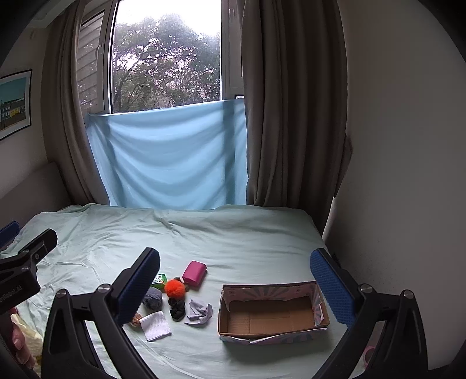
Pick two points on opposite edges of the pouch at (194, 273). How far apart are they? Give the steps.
Physical size ~ 7.4 cm
Opposite edges: (185, 269), (203, 277)
Size in pixels = sqrt((203 - 185)**2 + (277 - 269)**2) = 20 px
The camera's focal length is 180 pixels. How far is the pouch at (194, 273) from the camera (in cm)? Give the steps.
Depth = focal length * physical size / size in pixels = 180 * 7.4 / 20 = 66.6 cm
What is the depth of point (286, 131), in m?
0.847
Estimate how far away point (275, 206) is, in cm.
105.8
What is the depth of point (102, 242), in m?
0.786
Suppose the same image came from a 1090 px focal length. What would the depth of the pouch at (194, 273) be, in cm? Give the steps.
Depth = focal length * physical size / size in pixels = 1090 * 7.4 / 20 = 403.3 cm
